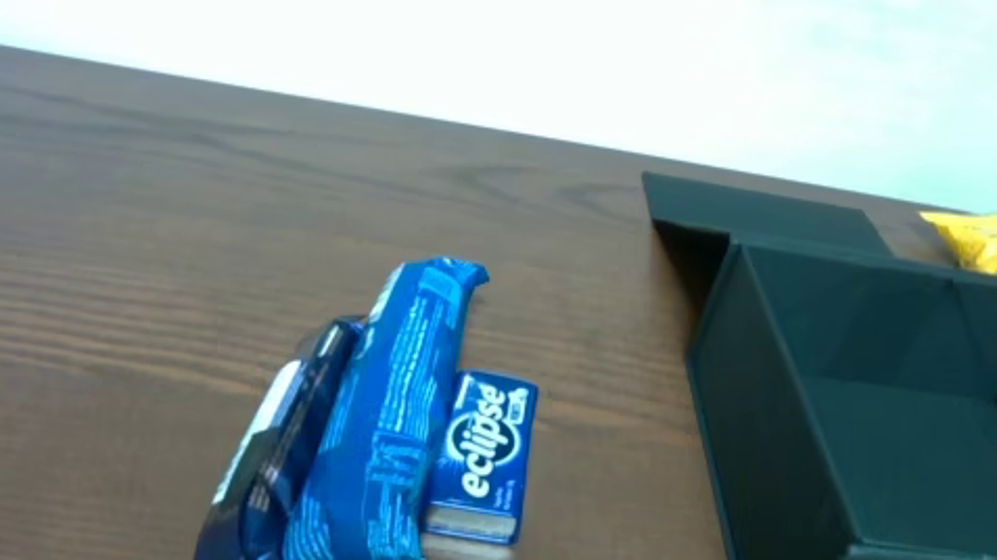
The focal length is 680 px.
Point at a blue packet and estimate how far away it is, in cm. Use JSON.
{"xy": [479, 471], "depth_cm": 27.6}
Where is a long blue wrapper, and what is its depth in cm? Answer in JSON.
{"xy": [354, 535], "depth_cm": 23.3}
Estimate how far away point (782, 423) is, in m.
0.270
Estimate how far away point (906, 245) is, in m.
0.567
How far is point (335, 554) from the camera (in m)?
0.235
